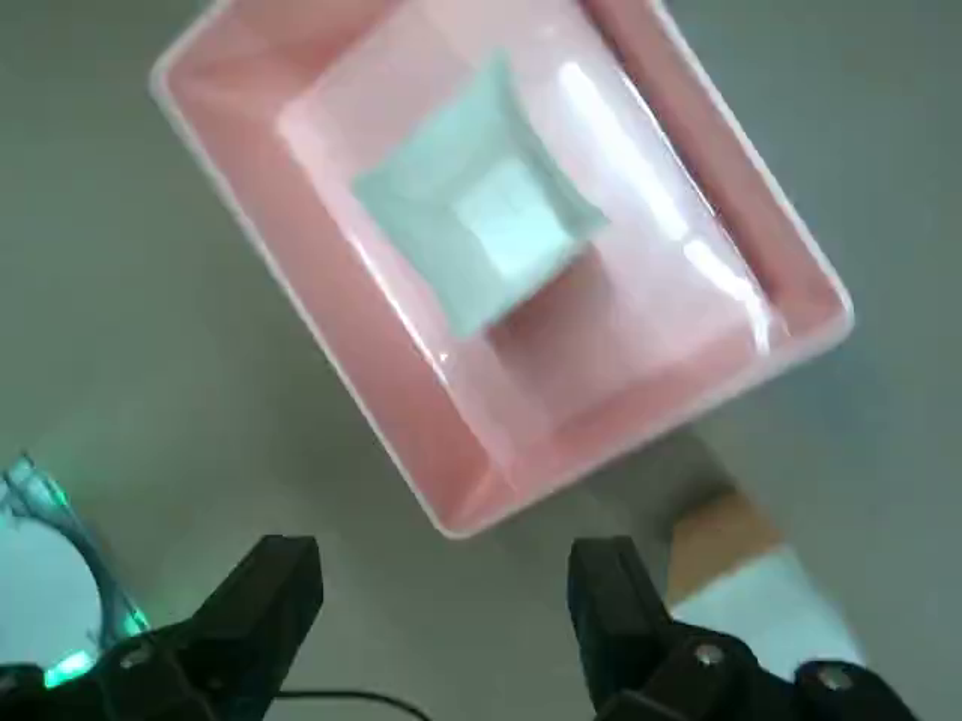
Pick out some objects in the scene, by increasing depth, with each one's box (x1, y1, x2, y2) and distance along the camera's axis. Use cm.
- pink rectangular tray: [152, 0, 852, 538], 36.7 cm
- white round device: [0, 517, 102, 670], 55.0 cm

